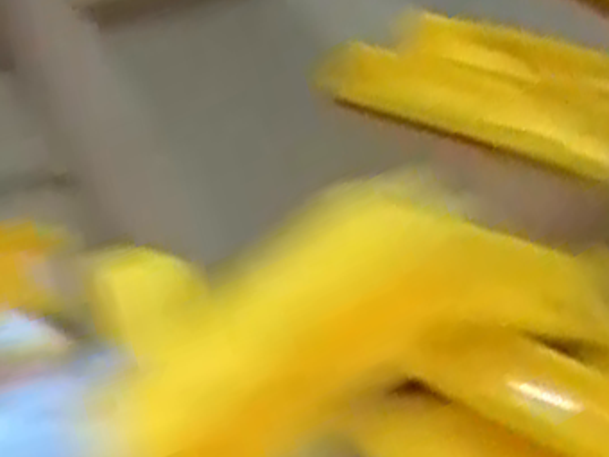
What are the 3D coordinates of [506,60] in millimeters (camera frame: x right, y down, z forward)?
(111, -94, 718)

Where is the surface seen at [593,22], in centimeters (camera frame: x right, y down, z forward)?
(20.5, -14.7, 92.4)

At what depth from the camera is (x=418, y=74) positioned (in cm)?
68.1

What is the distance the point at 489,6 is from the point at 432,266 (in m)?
0.711

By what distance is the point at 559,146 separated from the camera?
0.707m

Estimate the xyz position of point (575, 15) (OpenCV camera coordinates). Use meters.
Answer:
(0.191, -0.151, 0.919)

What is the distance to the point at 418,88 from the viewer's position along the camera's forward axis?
26.71 inches

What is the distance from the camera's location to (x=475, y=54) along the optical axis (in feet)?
2.336

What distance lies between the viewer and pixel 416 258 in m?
0.215

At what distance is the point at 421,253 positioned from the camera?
0.214m

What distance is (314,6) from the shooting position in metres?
0.839

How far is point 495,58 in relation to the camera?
0.716 meters

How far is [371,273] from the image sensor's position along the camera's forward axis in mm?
211
